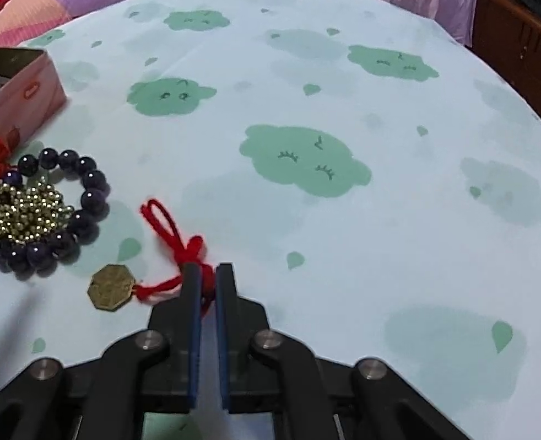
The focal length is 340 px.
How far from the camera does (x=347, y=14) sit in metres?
0.271

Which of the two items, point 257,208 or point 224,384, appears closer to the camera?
point 224,384

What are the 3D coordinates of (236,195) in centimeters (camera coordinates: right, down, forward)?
(-1.7, -1.2, 16.6)

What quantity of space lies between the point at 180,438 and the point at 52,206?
0.132 meters

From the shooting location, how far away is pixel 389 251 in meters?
0.146

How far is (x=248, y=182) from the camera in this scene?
0.170 meters

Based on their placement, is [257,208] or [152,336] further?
[257,208]

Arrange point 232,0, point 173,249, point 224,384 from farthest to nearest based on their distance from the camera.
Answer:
point 232,0, point 173,249, point 224,384

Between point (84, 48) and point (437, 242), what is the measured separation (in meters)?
0.343

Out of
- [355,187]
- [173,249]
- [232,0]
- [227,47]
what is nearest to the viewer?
[173,249]

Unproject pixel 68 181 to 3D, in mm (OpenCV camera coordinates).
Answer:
(-118, -21, 172)

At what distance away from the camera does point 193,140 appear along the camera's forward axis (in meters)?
0.188

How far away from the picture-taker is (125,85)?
0.737 feet

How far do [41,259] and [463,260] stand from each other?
20.1 cm

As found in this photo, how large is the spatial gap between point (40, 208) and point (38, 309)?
5.6cm

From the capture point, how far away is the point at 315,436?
0.053 meters

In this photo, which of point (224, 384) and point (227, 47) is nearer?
point (224, 384)

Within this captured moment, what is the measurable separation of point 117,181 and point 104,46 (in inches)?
7.39

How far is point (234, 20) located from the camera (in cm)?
27.1

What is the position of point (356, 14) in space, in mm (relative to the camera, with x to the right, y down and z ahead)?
(91, -189, 271)

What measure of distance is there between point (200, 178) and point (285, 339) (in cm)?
11.2

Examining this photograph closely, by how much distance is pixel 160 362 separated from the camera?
2.90 inches

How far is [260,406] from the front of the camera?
7.0 cm
